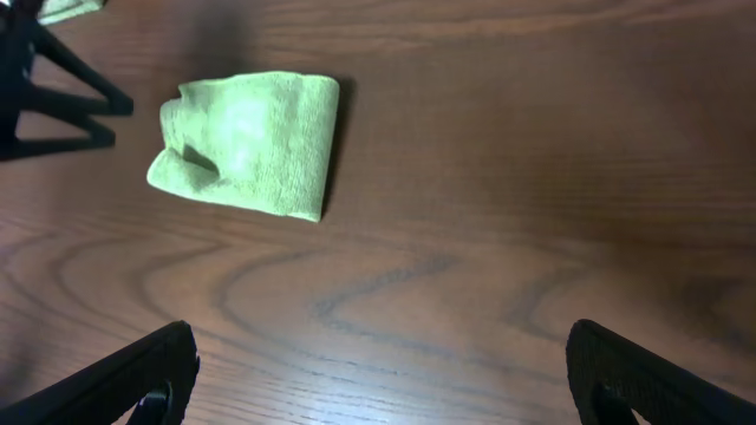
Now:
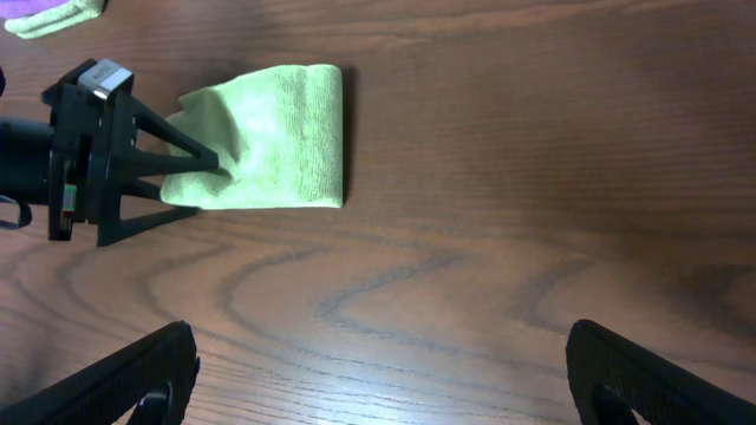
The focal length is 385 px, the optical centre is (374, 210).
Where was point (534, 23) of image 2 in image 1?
[536, 31]
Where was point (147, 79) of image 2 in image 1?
[146, 73]
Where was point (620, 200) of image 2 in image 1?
[617, 209]
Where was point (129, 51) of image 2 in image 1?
[129, 45]
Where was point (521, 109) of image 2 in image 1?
[521, 116]
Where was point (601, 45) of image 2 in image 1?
[602, 56]
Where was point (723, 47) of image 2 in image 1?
[721, 62]
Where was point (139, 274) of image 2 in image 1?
[134, 270]
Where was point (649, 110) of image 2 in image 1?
[647, 121]
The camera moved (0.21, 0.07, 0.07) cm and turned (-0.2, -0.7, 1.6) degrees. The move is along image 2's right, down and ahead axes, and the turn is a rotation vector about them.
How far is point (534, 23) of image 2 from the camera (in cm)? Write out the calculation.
Same point in image 1: (536, 31)
Lens distortion: small
Without the rotation = (536, 31) rotated by (0.2, 0.7, -1.6) degrees = (537, 24)
Disparity in x = 537 - 534 = 3 px, too small to triangulate
Estimated depth ≈ 28.9 cm
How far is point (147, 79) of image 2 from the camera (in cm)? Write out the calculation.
Same point in image 1: (146, 73)
Lens distortion: small
Without the rotation = (146, 73) rotated by (0.2, 0.7, -1.6) degrees = (148, 79)
Disparity in x = 148 - 147 = 1 px, too small to triangulate
Estimated depth ≈ 42.3 cm
